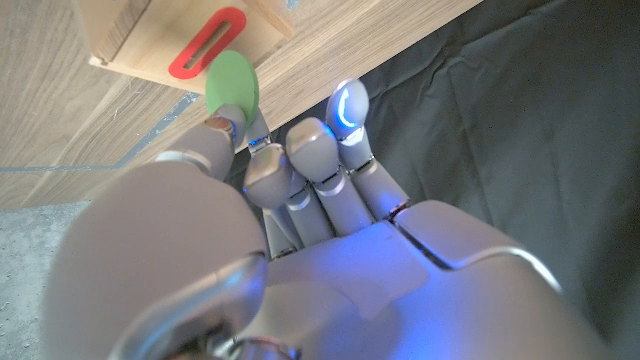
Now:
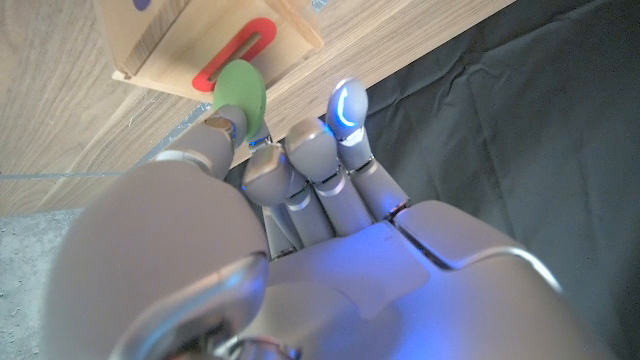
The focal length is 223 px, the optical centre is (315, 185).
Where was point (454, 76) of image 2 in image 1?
[435, 69]
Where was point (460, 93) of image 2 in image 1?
[441, 85]
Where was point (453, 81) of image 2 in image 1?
[434, 74]
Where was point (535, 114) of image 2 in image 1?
[510, 105]
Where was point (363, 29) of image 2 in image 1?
[343, 22]
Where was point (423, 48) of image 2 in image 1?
[405, 41]
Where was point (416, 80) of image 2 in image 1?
[400, 73]
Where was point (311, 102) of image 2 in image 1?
[297, 95]
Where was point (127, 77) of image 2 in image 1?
[104, 63]
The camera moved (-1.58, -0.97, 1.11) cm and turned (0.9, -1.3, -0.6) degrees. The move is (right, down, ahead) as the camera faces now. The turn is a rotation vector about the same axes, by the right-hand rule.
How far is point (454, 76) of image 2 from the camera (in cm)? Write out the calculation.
In image 1: (435, 69)
Lens distortion: small, but non-square pixels can throw off triangulation
Depth: about 40.9 cm
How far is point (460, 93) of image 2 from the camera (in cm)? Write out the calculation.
In image 1: (441, 85)
Lens distortion: small, but non-square pixels can throw off triangulation
Depth: about 40.8 cm
